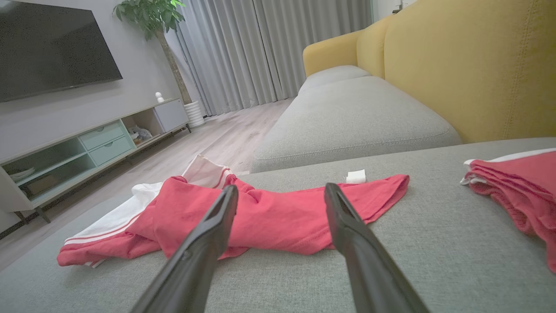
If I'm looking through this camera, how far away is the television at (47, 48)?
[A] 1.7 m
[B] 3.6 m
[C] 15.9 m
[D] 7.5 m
[A] 1.7 m
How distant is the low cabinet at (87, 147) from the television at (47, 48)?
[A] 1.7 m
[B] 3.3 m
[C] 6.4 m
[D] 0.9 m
[D] 0.9 m
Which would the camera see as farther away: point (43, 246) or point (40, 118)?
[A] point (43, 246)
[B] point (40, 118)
[B] point (40, 118)
